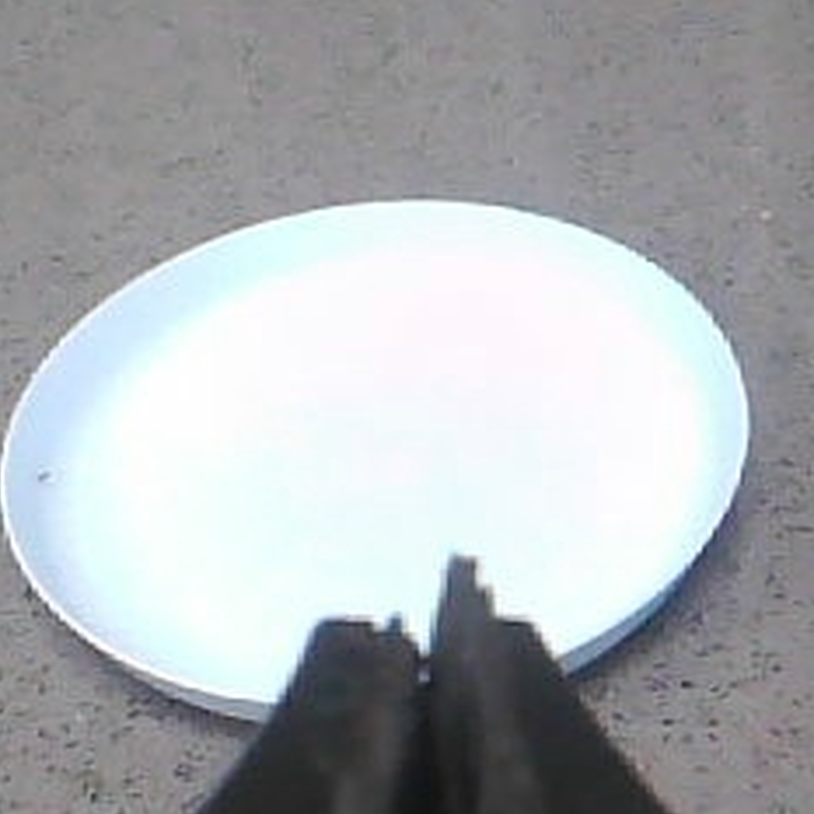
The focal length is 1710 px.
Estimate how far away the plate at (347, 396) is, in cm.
41.8
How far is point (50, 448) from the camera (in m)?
0.44
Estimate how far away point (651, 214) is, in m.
0.52
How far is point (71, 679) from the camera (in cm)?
39.5
